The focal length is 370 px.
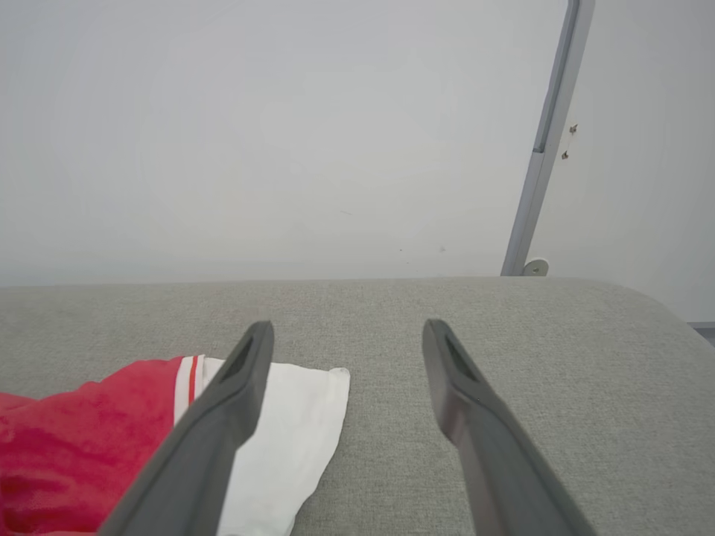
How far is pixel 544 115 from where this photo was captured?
52.6cm

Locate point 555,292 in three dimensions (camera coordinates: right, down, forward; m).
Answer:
(0.216, 0.028, 0.415)

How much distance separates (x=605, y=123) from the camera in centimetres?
54.3

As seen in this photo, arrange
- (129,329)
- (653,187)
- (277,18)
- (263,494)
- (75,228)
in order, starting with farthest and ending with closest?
1. (653,187)
2. (75,228)
3. (277,18)
4. (129,329)
5. (263,494)

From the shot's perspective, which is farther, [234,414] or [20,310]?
[20,310]

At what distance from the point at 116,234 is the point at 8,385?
294mm

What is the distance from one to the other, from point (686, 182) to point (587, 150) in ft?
0.628

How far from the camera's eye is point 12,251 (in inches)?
20.57

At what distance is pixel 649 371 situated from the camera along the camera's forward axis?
31.7 centimetres

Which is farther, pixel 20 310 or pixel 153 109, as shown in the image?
pixel 153 109

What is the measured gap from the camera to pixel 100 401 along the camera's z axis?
0.232 meters

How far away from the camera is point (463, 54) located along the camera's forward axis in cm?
42.9

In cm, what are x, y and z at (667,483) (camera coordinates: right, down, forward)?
(19.4, 13.5, 23.2)

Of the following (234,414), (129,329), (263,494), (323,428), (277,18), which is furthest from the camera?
(277,18)

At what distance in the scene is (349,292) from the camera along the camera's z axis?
405 millimetres

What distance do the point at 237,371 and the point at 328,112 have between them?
42.7 centimetres

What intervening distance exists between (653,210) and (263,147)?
637 millimetres

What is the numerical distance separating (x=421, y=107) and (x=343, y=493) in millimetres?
420

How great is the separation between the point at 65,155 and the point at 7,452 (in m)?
0.399

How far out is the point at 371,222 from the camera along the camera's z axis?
1.807 feet

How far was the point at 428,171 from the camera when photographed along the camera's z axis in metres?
0.510

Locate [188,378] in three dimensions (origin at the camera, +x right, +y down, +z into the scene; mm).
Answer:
(-119, 78, 252)

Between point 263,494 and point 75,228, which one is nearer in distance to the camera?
point 263,494
